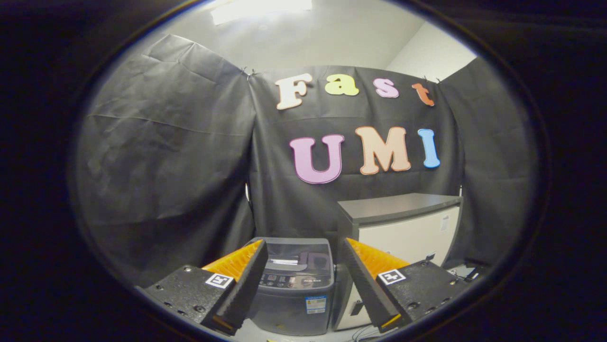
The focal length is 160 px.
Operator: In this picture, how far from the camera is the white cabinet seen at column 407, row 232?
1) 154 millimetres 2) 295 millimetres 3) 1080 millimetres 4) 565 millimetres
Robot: 2)
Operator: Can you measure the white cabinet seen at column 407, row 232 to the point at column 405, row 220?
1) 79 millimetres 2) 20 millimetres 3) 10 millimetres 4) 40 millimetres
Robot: 4)
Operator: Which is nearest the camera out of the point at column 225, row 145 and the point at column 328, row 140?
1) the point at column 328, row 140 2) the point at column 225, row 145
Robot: 2)
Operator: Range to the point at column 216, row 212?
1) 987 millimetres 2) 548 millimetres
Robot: 2)
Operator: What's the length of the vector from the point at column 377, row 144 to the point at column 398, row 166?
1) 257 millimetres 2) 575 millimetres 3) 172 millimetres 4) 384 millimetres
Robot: 3)
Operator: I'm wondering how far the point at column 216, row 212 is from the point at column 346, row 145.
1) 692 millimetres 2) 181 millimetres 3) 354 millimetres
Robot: 1)
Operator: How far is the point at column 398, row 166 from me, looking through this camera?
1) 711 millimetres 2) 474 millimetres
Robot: 1)
